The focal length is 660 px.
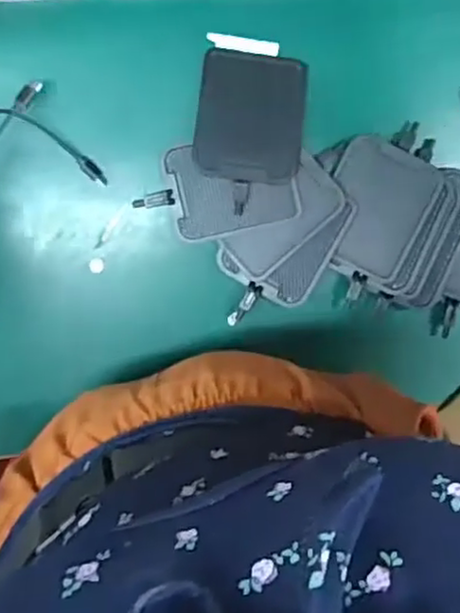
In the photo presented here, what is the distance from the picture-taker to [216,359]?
0.433 metres

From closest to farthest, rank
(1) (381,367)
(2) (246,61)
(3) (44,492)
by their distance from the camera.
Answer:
(3) (44,492), (2) (246,61), (1) (381,367)

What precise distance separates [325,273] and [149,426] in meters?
0.199

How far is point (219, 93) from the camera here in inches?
19.42

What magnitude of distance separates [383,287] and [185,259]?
16.2 cm

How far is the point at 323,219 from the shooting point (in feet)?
1.674

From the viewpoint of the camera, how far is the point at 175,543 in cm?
23.1

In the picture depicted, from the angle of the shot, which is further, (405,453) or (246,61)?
(246,61)

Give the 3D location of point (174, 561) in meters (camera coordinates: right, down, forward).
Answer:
(-0.017, 0.080, 0.224)

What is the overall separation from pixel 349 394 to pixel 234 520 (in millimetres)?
213

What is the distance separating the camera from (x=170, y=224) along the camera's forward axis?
0.524 m

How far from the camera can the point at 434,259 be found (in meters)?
0.517

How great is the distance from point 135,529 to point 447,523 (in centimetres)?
10.5

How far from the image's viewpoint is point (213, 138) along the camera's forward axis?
1.630ft

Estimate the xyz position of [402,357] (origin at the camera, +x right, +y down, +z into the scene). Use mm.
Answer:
(152, 42, 579)

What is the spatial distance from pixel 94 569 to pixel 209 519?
4.0 centimetres

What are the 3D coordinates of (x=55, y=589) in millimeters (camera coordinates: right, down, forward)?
(-53, 87, 222)

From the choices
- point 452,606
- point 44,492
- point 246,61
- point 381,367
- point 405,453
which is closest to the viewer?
point 452,606

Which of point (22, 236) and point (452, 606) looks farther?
point (22, 236)

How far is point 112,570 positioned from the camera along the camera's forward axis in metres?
0.226

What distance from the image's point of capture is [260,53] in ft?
1.628

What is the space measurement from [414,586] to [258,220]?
0.347 meters

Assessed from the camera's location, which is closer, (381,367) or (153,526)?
(153,526)
